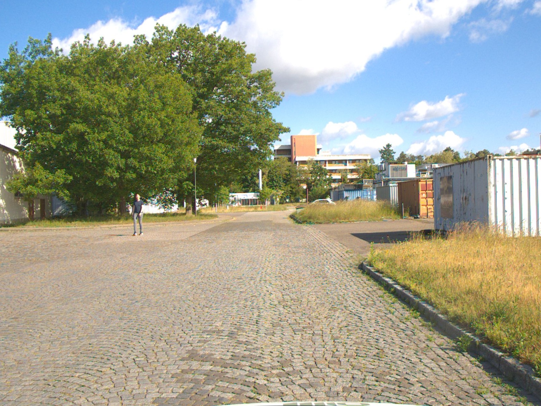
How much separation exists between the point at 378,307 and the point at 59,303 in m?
5.12

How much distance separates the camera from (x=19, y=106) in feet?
129

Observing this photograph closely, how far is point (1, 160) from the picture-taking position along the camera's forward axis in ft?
129

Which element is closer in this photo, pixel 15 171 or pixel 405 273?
pixel 405 273

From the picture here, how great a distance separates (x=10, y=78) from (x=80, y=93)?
6.60m

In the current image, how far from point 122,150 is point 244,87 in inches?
639

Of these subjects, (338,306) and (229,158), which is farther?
(229,158)

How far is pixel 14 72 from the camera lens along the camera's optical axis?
3781 centimetres

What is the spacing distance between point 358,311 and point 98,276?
21.8 feet

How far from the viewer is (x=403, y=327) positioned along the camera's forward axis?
6732 millimetres

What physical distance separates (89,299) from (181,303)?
5.77 ft

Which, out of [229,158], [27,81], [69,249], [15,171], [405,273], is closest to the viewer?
[405,273]

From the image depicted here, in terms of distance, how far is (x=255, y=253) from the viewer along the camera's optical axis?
630 inches

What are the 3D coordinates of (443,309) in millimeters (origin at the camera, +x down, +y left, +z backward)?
(1324, -2251, -7024)

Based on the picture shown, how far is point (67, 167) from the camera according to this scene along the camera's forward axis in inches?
1526

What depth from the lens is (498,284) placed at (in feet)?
23.8

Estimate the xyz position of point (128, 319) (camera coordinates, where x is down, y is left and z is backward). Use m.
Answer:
(1.48, 1.88, -7.37)

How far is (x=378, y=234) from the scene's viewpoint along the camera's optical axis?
22793mm

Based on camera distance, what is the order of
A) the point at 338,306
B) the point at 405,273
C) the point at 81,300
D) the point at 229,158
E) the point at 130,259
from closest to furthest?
the point at 338,306
the point at 81,300
the point at 405,273
the point at 130,259
the point at 229,158

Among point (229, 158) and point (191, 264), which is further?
point (229, 158)

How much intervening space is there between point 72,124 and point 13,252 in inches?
773

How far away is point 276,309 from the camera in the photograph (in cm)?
783

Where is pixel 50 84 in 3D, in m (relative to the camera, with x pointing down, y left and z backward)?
(-7.28, 14.20, -35.98)
